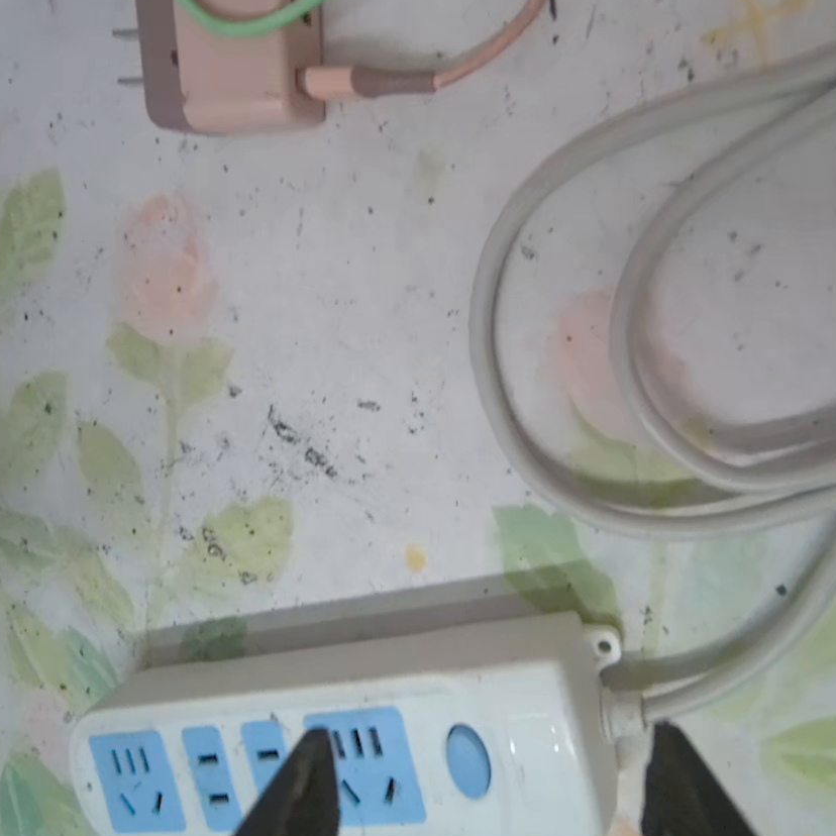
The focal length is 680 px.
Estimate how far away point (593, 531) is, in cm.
20.2
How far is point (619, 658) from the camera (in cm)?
19.9
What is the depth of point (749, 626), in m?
0.191
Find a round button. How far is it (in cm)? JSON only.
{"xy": [472, 776], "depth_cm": 19.1}
